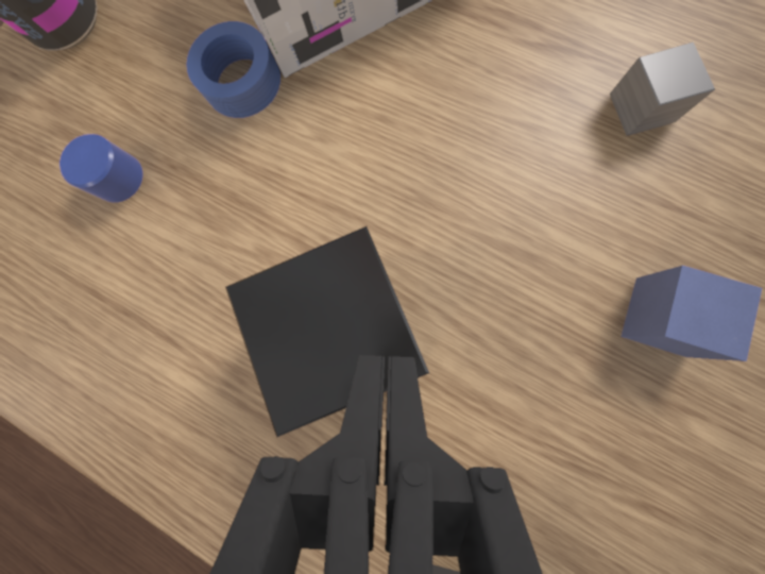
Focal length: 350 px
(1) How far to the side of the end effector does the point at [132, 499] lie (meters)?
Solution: 0.138m to the left
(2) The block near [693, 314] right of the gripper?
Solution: yep
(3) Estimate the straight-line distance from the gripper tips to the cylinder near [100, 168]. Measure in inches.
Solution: 8.0in
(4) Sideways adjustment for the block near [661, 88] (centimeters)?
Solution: 13.1cm to the right
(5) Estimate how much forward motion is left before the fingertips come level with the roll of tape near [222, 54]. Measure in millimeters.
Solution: 182mm
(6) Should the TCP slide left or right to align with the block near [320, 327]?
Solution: left
